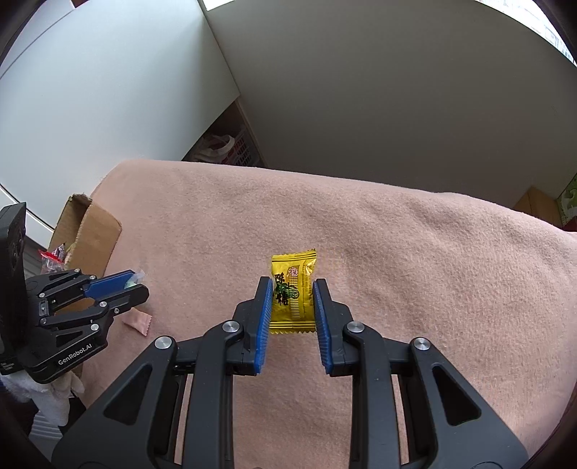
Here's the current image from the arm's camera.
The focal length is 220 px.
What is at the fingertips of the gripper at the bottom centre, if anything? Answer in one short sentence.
A small, shiny yellow packet is between its fingertips.
Depth estimate for the surface at (x=221, y=344), please. (in millimetres) Number only.
68
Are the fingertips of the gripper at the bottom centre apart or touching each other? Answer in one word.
Apart
Need to know how much deeper the surface at (x=419, y=184) is than the surface at (x=437, y=208). (in millimetres) Number only.
470
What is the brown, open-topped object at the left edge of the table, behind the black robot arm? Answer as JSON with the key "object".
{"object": "cardboard box"}
What's the depth of the surface at (x=291, y=281) in this frame? (in millimetres) Number only.
117
